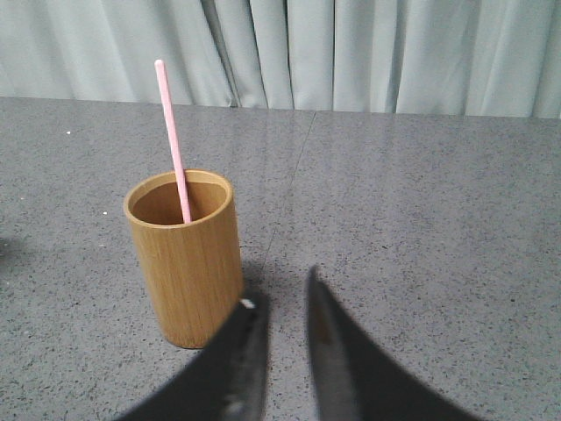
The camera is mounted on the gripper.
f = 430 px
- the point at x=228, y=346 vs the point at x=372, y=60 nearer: The point at x=228, y=346
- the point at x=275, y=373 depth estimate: 34.7 centimetres
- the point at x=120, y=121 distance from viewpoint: 77.6 centimetres
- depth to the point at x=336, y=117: 74.9 centimetres
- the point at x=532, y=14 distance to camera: 62.6 centimetres
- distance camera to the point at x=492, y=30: 66.0 centimetres
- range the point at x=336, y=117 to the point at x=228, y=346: 69.6 centimetres
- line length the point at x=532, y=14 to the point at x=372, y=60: 23.2 centimetres
